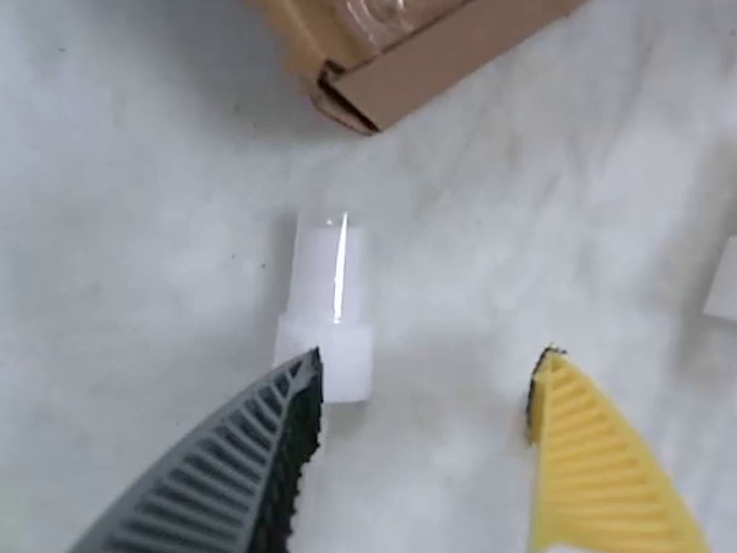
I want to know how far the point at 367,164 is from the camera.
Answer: 158 mm
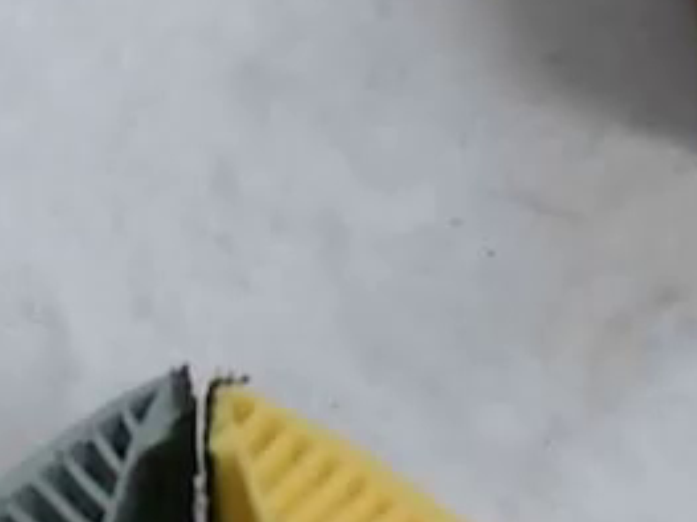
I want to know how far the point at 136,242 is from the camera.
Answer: 212 mm
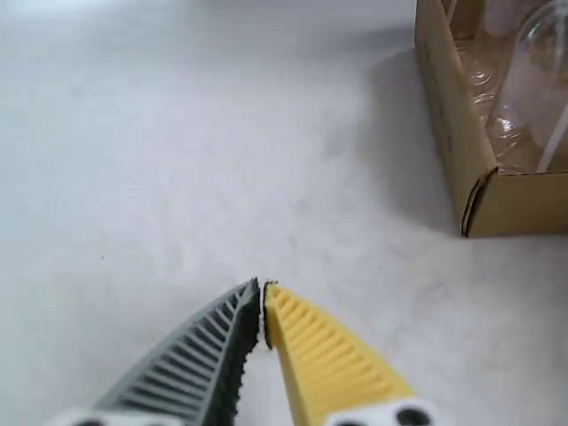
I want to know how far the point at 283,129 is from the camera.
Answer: 270 mm
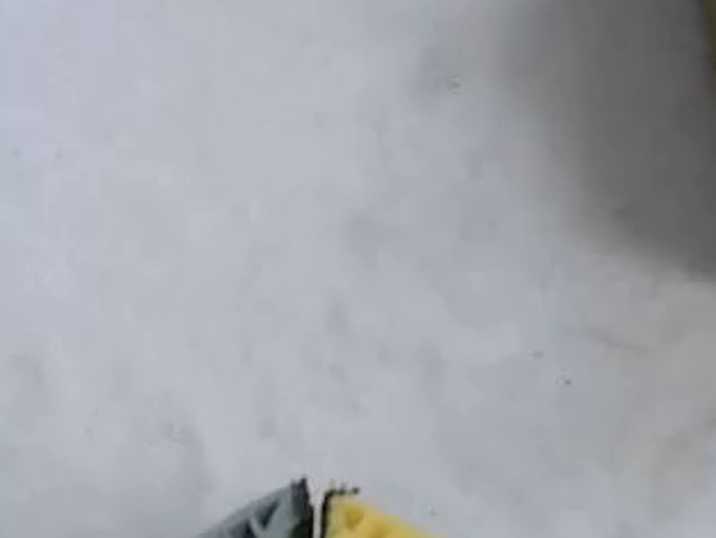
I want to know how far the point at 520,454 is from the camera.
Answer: 193 mm
